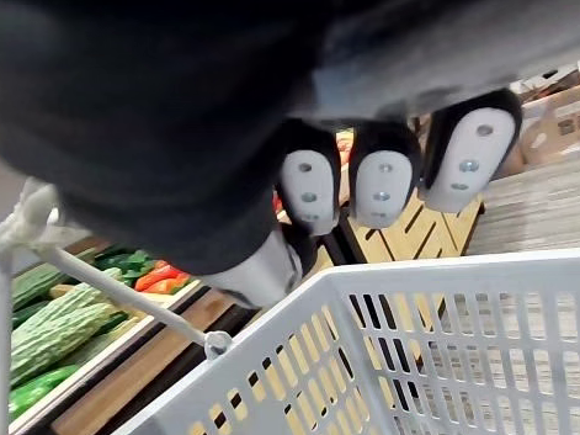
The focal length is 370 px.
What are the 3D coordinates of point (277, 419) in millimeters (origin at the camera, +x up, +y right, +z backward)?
(-142, -9, -255)

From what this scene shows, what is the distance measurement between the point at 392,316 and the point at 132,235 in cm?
25.3

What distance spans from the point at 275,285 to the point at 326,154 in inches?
1.50

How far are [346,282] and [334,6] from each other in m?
0.26

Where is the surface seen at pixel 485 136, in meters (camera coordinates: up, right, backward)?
(0.018, 0.043, -0.080)

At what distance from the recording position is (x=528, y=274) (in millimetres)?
210

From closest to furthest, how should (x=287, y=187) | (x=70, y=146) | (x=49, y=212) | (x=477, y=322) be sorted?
1. (x=70, y=146)
2. (x=287, y=187)
3. (x=49, y=212)
4. (x=477, y=322)

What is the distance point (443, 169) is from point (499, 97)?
0.02 metres

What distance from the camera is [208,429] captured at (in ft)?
0.72

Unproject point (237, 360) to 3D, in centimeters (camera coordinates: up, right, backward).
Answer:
(-9.4, -3.5, -24.2)

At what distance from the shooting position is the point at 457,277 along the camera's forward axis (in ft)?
0.79

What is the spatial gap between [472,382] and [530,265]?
10.6 cm

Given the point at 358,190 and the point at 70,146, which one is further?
the point at 358,190

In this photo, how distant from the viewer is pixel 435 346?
10.72 inches

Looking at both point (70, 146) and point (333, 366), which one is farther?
point (333, 366)

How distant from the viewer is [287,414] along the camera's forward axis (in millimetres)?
261

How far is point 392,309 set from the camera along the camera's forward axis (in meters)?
0.28

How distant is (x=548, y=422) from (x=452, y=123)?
25.4 cm

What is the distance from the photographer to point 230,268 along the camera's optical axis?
8.6 cm

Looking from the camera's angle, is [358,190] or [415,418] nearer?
[358,190]

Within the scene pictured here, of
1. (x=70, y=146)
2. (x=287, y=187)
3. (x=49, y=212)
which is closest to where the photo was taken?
(x=70, y=146)

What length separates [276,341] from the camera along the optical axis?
266 mm

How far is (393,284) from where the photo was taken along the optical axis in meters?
0.27
